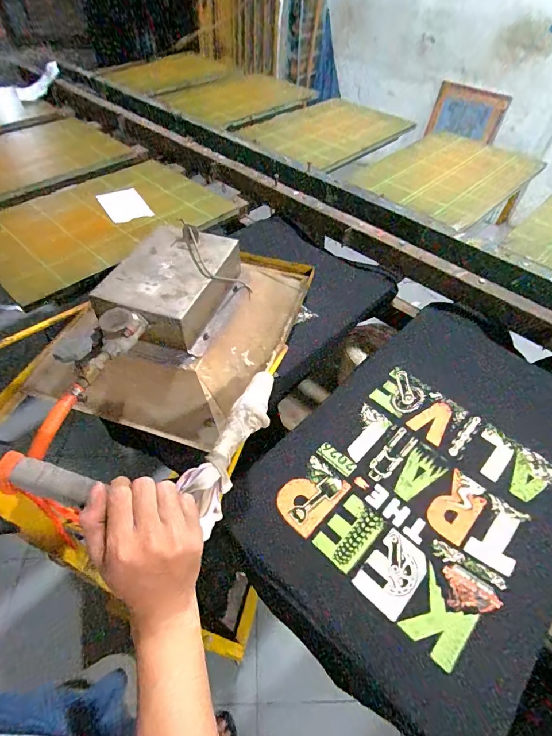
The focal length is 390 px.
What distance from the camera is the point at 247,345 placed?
63.4cm

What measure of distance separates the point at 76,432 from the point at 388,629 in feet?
1.599

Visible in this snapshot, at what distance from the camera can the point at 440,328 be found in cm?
83.4

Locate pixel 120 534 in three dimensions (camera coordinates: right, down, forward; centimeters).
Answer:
(-12.4, 13.1, 30.0)

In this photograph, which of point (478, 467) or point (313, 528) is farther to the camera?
point (478, 467)

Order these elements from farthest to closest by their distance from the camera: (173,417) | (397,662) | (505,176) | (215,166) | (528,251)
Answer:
1. (505,176)
2. (215,166)
3. (528,251)
4. (173,417)
5. (397,662)

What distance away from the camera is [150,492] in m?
0.326

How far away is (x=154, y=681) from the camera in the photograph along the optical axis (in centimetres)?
30.3

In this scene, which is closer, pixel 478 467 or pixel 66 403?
pixel 66 403

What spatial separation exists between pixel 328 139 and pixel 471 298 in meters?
0.948

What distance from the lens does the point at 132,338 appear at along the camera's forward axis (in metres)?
0.513

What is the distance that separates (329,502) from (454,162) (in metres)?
1.283

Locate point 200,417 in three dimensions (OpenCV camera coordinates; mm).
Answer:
(-110, 72, 549)

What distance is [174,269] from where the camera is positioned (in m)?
0.594

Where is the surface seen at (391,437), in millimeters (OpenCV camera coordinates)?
(182, 112, 623)

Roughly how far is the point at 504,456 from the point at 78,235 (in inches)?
42.65

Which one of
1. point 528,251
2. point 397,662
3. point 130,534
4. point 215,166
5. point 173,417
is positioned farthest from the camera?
point 215,166

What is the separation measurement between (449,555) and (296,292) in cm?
49.9

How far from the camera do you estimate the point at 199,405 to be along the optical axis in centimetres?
55.1

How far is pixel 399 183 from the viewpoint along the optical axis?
1234 mm

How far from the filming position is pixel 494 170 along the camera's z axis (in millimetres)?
1294

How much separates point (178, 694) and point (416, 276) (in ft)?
2.934

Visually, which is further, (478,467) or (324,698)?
(324,698)
